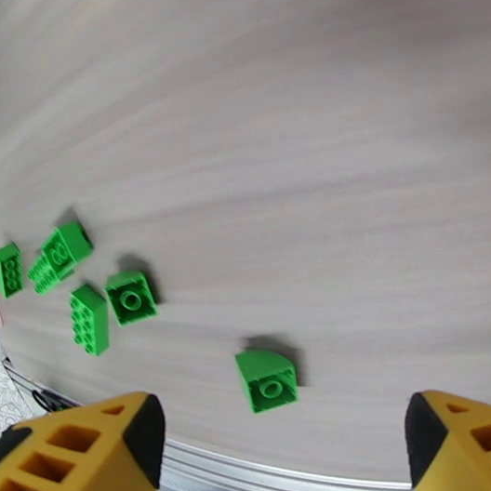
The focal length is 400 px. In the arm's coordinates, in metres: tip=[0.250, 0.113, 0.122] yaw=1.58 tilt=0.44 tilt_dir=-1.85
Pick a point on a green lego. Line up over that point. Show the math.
Green lego: at (266, 371)
Spot straight below the gripper: (392, 249)
Offset right in the picture ≈ -0.062 m
Offset up in the picture ≈ -0.082 m
Picture right, in the arm's axes = (cos(yaw), sin(yaw)) = (cos(1.58), sin(1.58)) = (-0.009, 1.000)
Picture up, in the arm's axes = (-sin(yaw), cos(yaw)) = (-1.000, -0.009)
Move = offset right * picture right + offset up * picture up = -0.062 * (-0.009, 1.000) + (-0.082) * (-1.000, -0.009) = (0.083, -0.061) m
Goal = tip + move = (0.250, 0.113) + (0.083, -0.061) = (0.333, 0.052) m
Length of the move = sqrt(0.083^2 + (-0.061)^2) = 0.103 m
Lined up to begin with (within 0.02 m)? 0.103 >= 0.02, so no
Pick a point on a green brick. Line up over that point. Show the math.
Green brick: at (8, 263)
Spot straight below the gripper: (392, 249)
Offset right in the picture ≈ -0.403 m
Offset up in the picture ≈ -0.088 m
Picture right, in the arm's axes = (cos(yaw), sin(yaw)) = (cos(1.58), sin(1.58)) = (-0.009, 1.000)
Picture up, in the arm's axes = (-sin(yaw), cos(yaw)) = (-1.000, -0.009)
Move = offset right * picture right + offset up * picture up = -0.403 * (-0.009, 1.000) + (-0.088) * (-1.000, -0.009) = (0.092, -0.402) m
Goal = tip + move = (0.250, 0.113) + (0.092, -0.402) = (0.342, -0.289) m
Length of the move = sqrt(0.092^2 + (-0.402)^2) = 0.412 m
Lined up to begin with (within 0.02 m)? 0.412 >= 0.02, so no
